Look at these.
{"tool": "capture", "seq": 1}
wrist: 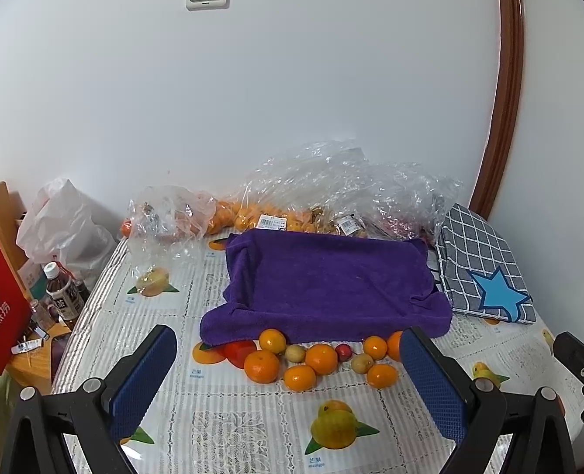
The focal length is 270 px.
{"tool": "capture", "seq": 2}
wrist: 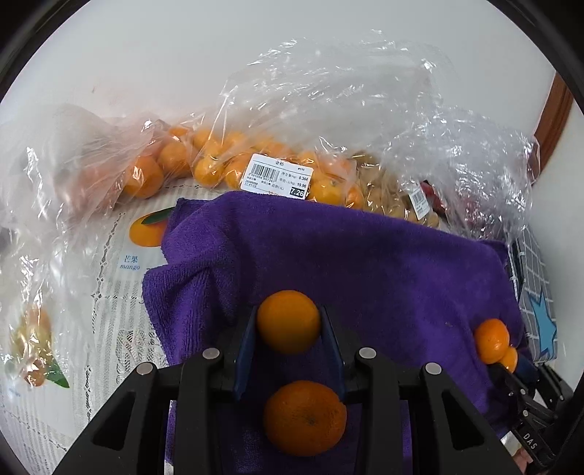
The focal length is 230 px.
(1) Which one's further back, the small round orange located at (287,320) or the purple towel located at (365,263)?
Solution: It would be the purple towel.
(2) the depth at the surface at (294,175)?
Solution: Maybe 18.6 centimeters.
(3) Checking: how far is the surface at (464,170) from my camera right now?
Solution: Around 21.8 centimeters.
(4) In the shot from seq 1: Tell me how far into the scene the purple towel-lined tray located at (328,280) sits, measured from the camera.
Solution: Somewhere near 44.5 centimeters.
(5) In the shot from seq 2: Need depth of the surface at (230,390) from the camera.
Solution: 6.2 centimeters from the camera.
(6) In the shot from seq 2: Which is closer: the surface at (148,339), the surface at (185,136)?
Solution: The surface at (148,339).
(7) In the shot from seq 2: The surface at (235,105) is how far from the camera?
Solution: 17.4 centimeters from the camera.
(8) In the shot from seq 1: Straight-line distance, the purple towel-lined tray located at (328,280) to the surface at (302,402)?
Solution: ~22.0 centimeters
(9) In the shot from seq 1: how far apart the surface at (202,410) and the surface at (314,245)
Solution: Straight line: 34.8 centimeters.
